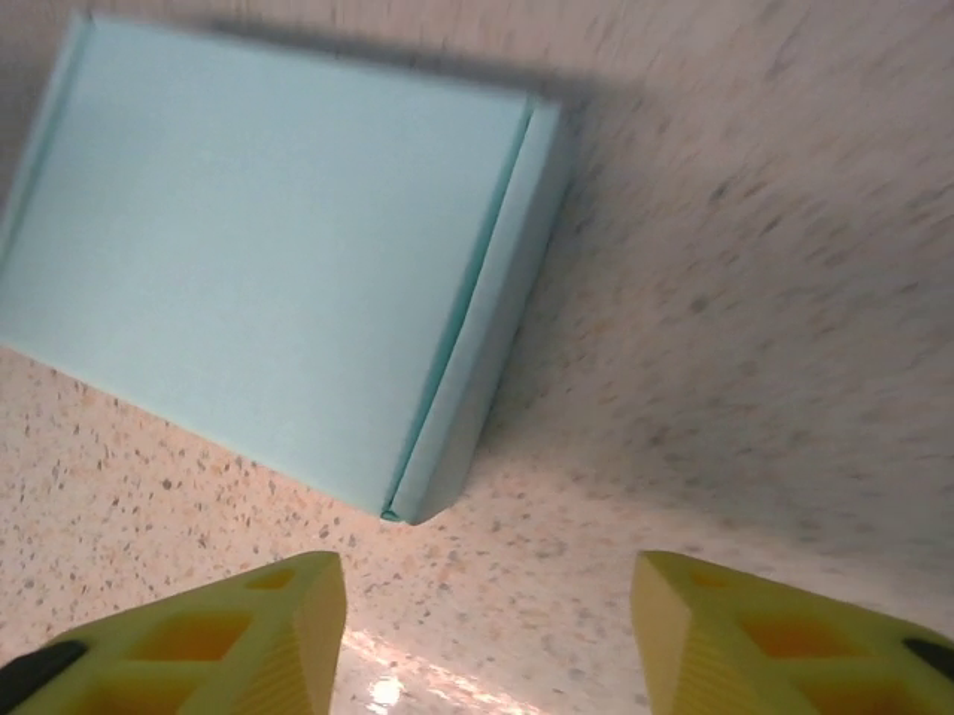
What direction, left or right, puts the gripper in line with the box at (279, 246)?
left
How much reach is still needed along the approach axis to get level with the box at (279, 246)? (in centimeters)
7.6 centimeters
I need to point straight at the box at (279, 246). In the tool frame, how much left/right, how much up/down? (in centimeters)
5.2 centimeters left and 3.4 centimeters up
